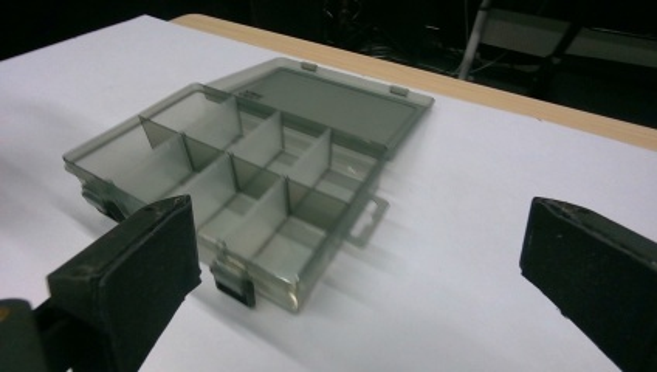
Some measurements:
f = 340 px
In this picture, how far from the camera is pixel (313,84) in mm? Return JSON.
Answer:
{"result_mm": 393}
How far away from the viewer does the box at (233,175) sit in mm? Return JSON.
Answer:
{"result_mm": 251}
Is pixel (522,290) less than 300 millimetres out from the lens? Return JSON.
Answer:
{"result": true}
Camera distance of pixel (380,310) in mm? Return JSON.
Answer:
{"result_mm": 202}
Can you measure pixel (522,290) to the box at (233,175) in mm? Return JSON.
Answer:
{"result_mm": 212}
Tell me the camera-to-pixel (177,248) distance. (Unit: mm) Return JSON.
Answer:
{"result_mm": 77}
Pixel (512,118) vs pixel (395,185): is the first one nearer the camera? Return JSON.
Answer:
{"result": false}
